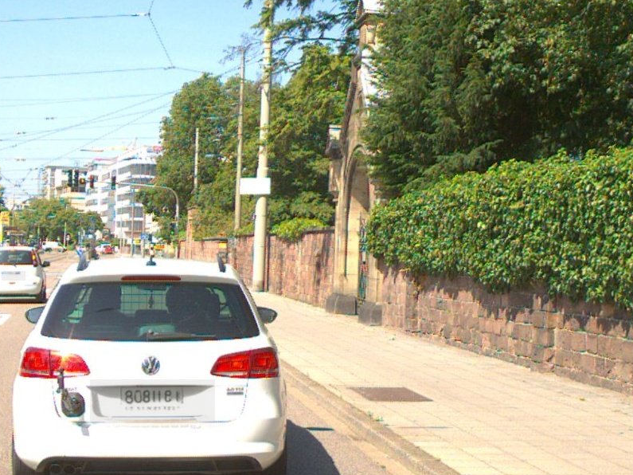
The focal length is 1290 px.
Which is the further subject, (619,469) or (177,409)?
(619,469)

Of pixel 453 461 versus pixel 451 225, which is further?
pixel 451 225

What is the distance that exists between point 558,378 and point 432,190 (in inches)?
262

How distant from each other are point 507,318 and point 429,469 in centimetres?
883

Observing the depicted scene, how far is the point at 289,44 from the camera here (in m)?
30.8

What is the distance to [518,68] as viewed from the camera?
2055cm

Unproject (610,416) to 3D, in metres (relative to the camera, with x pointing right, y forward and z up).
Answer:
(2.52, 11.20, -1.46)

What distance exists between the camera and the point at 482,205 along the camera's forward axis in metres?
17.2

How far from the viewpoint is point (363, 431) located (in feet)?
35.9

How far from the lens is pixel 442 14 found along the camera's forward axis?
901 inches

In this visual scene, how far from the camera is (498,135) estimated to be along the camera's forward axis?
24343mm

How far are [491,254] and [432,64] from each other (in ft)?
21.8

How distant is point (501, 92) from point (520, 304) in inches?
242

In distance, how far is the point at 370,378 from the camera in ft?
46.7

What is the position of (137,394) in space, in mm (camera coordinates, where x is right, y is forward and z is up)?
(-983, 7005, -820)

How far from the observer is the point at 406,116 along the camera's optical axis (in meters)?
22.7

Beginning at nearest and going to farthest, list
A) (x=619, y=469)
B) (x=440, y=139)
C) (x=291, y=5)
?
(x=619, y=469)
(x=440, y=139)
(x=291, y=5)

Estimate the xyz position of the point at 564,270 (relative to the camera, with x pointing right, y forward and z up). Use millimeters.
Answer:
(2793, 14682, -358)

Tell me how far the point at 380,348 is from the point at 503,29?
599 cm

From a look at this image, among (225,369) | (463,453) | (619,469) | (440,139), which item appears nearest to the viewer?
(225,369)

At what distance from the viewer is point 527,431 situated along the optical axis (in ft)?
33.0

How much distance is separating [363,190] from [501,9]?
9.77 meters

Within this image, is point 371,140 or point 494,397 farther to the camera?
point 371,140
